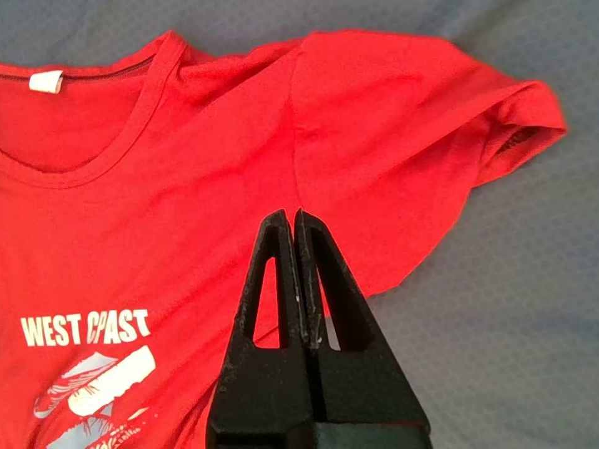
1. Which is nearer the right edge of the frame, the sleeve at pixel (420, 125) or the small white neck label at pixel (45, 82)?
A. the sleeve
B. the small white neck label
A
2. Suppose the image is cut in two down the middle and only the right piece is saved. Is the T-shirt at pixel (73, 201) in the saved piece?
A. no
B. yes
A
3. Once the image is turned upside down by a half-turn rotation, is the sleeve at pixel (420, 125) on the left or right of the small white neck label at pixel (45, 82)?
A. left
B. right
A
